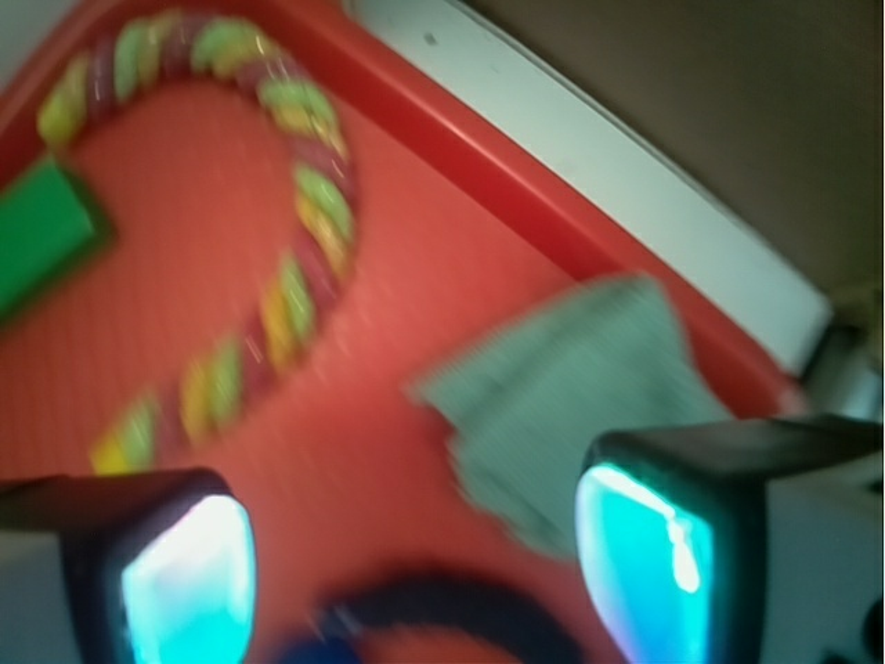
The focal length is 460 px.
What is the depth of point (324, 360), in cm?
14.8
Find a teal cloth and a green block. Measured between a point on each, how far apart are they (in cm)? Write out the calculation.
Teal cloth: at (598, 363), depth ~ 14.2 cm
Green block: at (53, 224), depth ~ 13.3 cm
Difference across the image ~ 17.5 cm
Depth difference = 14.2 - 13.3 = 0.9 cm
Distance = sqrt(difference across the image**2 + depth difference**2) = sqrt(17.5**2 + 0.9**2) = 17.5 cm
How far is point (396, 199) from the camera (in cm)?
15.1
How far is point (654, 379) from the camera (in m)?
0.141
